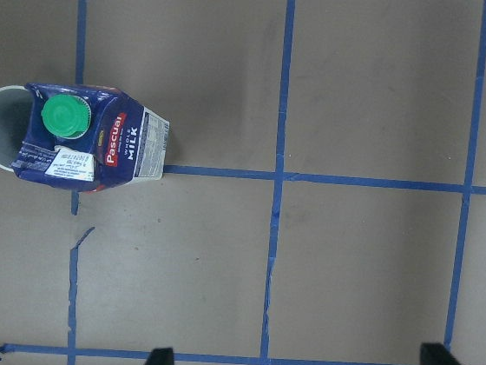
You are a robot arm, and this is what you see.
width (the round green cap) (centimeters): 3.5
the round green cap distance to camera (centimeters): 29.2
